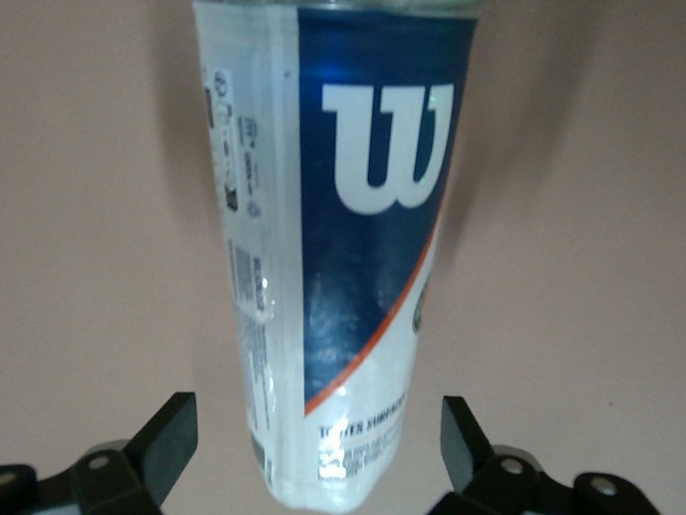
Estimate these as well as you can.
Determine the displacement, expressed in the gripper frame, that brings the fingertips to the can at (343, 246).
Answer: 10 millimeters to the right; 71 millimeters up; 48 millimeters back
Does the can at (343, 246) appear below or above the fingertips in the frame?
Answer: above
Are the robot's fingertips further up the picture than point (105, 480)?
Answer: yes
